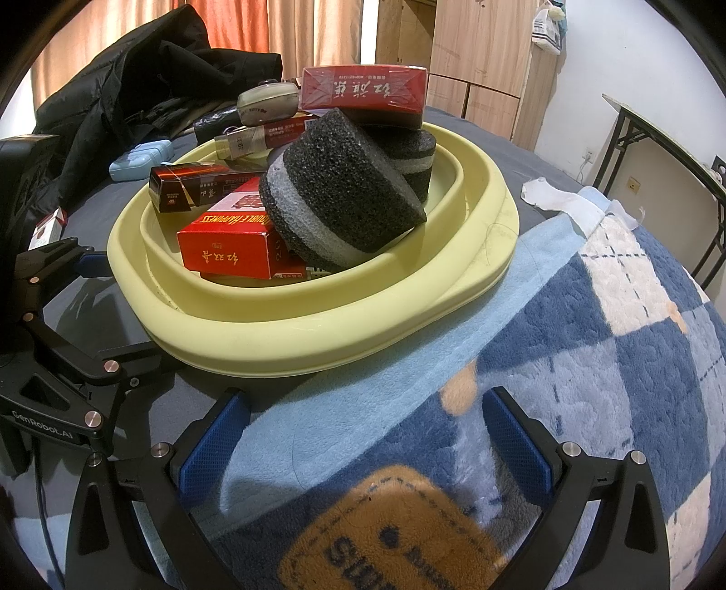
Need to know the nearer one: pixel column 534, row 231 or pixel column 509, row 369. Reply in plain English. It looks like pixel column 509, row 369 is nearer.
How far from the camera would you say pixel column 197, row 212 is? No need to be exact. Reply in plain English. Around 164 mm.
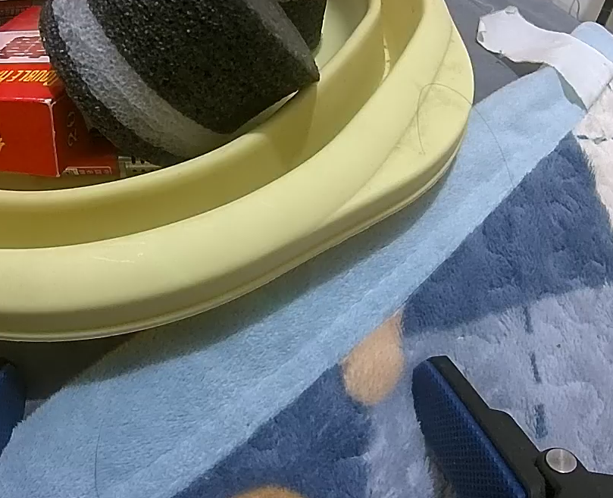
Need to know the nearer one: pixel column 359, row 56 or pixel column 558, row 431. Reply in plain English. It looks like pixel column 558, row 431 is nearer.
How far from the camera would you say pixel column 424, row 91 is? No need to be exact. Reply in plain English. Around 116 mm.
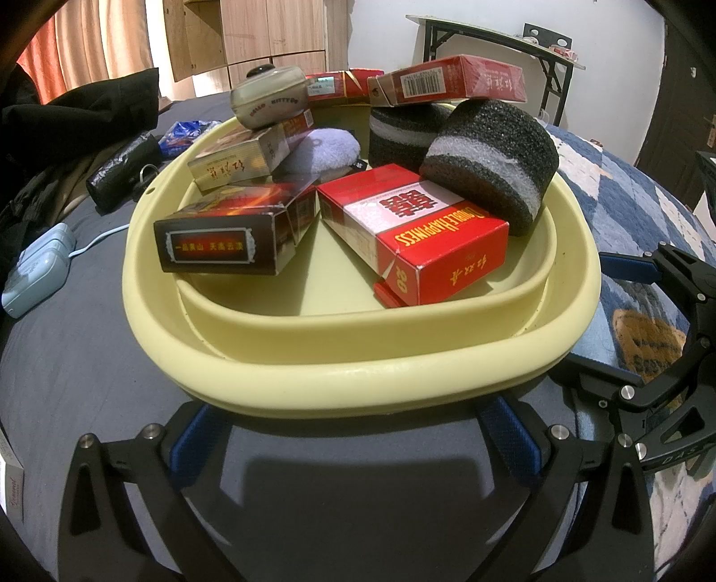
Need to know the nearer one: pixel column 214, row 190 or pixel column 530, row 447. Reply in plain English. It looks like pixel column 530, row 447 is nearer.
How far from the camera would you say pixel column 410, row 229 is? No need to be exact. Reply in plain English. Around 107 mm.
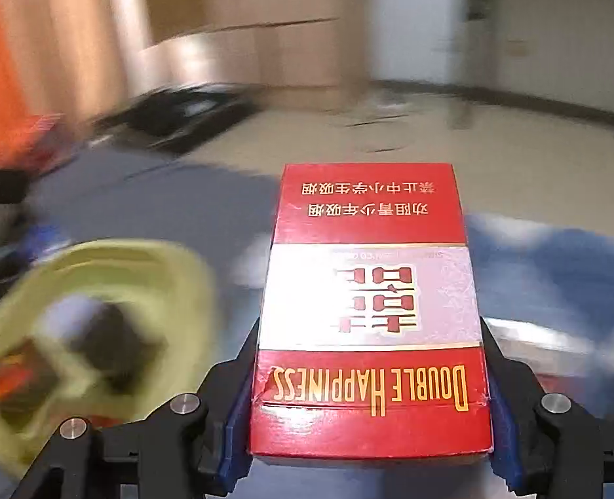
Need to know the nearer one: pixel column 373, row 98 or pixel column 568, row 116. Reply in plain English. It looks like pixel column 568, row 116 is nearer.
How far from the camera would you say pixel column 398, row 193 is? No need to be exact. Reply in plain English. Around 119 mm.
